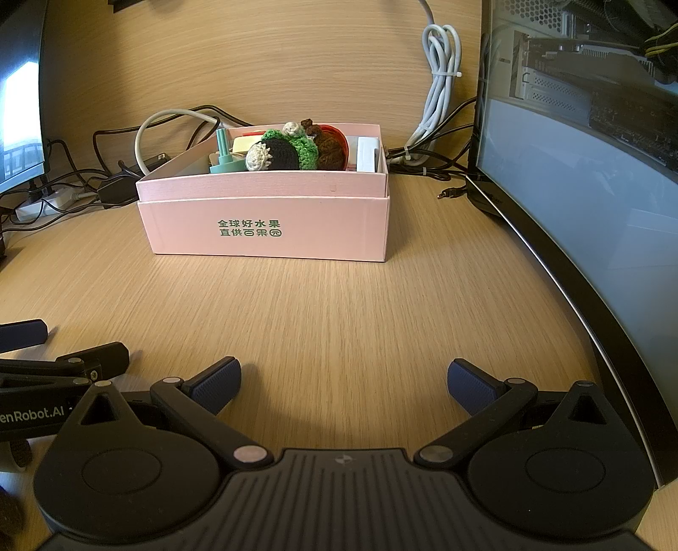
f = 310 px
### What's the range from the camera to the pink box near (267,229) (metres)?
0.214

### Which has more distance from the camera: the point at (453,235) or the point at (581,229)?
point at (453,235)

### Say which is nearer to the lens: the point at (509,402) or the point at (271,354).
point at (509,402)

